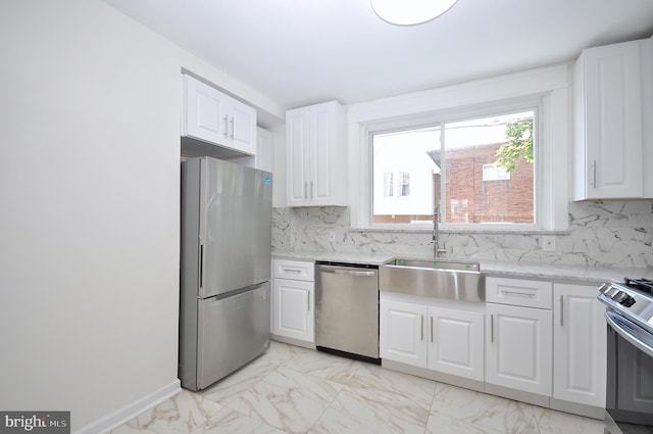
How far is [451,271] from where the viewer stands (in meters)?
2.02

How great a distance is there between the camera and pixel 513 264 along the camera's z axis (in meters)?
2.19

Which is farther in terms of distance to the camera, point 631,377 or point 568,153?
point 568,153

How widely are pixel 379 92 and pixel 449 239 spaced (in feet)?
5.03

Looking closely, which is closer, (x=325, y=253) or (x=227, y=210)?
(x=227, y=210)

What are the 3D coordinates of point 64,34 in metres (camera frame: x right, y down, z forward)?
(-1.34, -0.94, 1.45)

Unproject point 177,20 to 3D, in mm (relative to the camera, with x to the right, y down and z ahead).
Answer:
(-930, -1219, 1762)

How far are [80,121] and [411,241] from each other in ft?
8.45

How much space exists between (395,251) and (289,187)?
1.29 m

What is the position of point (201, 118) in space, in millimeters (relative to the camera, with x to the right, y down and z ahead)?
(-958, -751, 2170)

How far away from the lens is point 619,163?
6.14 ft

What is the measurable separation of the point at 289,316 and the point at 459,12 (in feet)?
8.67

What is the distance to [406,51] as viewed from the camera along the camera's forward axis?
6.71ft

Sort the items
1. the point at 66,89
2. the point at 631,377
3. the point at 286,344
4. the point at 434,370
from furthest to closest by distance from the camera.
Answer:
the point at 286,344 > the point at 434,370 > the point at 66,89 > the point at 631,377

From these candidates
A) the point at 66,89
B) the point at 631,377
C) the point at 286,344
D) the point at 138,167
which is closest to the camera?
the point at 631,377

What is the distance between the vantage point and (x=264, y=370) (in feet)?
7.49

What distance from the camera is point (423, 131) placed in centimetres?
289

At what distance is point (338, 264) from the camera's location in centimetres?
251

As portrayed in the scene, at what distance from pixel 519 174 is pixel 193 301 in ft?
9.38

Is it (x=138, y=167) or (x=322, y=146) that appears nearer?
(x=138, y=167)

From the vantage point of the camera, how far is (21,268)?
4.28ft

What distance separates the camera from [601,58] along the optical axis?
1.91 meters

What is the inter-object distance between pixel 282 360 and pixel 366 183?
1915 mm
